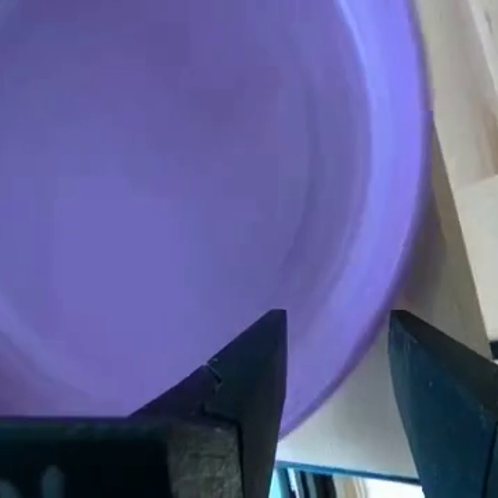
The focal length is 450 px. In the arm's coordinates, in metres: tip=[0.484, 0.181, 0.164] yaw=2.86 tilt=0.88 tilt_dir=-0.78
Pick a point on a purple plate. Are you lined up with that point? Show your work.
Purple plate: at (144, 168)
Going straight down, the gripper lands at: (349, 330)
Error right in the picture ≈ -0.076 m
Error up in the picture ≈ 0.050 m
Picture right, in the arm's axes = (cos(yaw), sin(yaw)) = (cos(2.86), sin(2.86)) = (-0.961, 0.278)
Picture up, in the arm's axes = (-sin(yaw), cos(yaw)) = (-0.278, -0.961)
Move = error right × picture right + error up × picture up = -0.076 × (-0.961, 0.278) + 0.050 × (-0.278, -0.961) = (0.059, -0.069) m
Goal = tip + move = (0.484, 0.181) + (0.059, -0.069) = (0.543, 0.112) m
Length of the move = √(0.059² + (-0.069)²) = 0.091 m
Lined up (within 0.02 m)? 0.091 ≥ 0.02, so no
